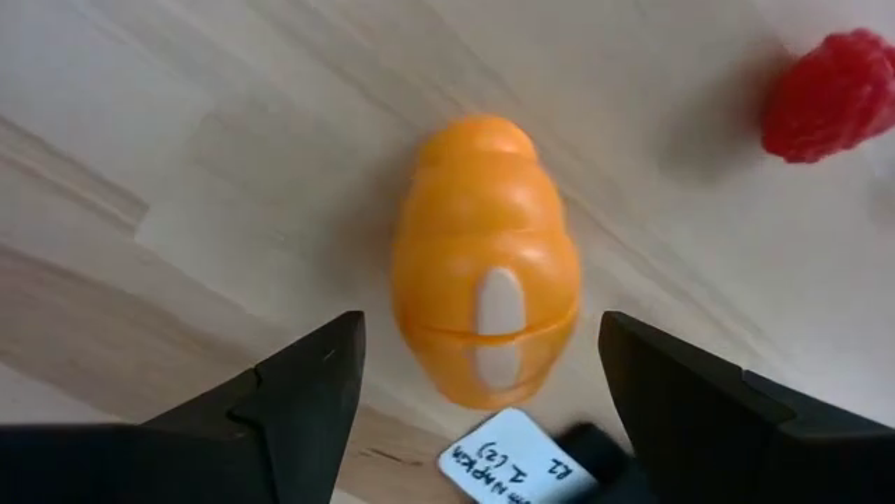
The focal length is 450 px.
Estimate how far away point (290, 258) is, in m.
0.12
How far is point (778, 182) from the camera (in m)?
0.12
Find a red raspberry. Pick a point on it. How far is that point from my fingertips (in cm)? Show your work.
Where the fingertips would meet: pixel (492, 335), depth: about 11.0 cm
Red raspberry: pixel (831, 104), depth: about 9.3 cm
Ahead = object depth - fingertip depth = 9.3 - 11.0 = -1.7 cm
Right of the fingertips: about 6.9 cm
Down from the fingertips: about -5.1 cm
Distance = sqrt(ahead^2 + right^2 + down^2) = sqrt((-1.7)^2 + 6.9^2 + (-5.1)^2) = 8.7 cm
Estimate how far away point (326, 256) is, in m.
0.12
